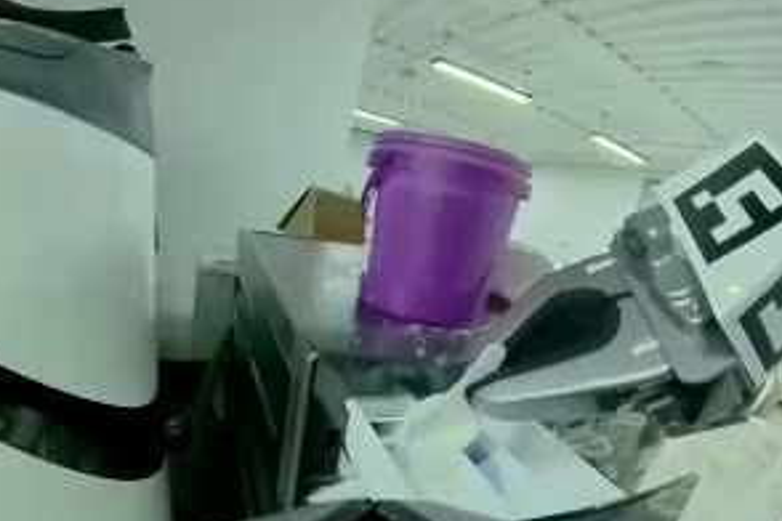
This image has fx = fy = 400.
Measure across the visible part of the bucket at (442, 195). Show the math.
True size: about 12.9 cm
Opposite edges: (371, 220), (504, 242)
Size in pixels = sqrt((504 - 371)^2 + (242 - 220)^2) = 135 px
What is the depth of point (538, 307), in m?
0.222
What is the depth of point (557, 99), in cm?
411.9
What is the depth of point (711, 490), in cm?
202.4
